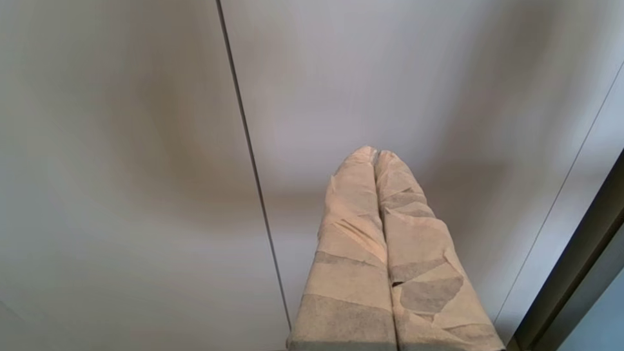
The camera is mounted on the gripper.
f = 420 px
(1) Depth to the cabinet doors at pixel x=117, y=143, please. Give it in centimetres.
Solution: about 53.4 cm
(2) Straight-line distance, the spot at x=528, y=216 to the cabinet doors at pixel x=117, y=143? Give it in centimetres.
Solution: about 62.7 cm
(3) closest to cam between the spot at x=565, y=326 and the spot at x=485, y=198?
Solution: the spot at x=485, y=198
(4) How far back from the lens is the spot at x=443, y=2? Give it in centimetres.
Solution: about 42.2 cm
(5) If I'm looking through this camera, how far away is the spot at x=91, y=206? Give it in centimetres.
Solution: about 61.3 cm
